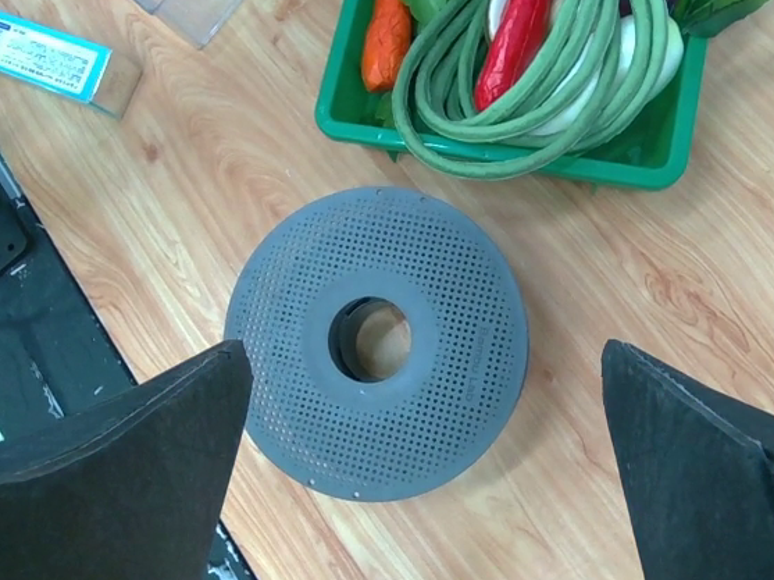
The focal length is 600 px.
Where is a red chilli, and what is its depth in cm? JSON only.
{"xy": [523, 29], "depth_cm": 38.2}
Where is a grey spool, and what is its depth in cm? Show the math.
Pixel: (367, 437)
Opposite edges: (345, 190), (413, 495)
Size in the image = √((413 - 345)² + (495 - 190)²) = 312 px
Real size ≈ 19.6 cm
Distance from the camera = focal length × real size / size in the image = 600 × 19.6 / 312 = 37.7 cm
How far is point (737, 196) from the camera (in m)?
0.415
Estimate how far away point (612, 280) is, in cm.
42.2
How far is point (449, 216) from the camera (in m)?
0.380
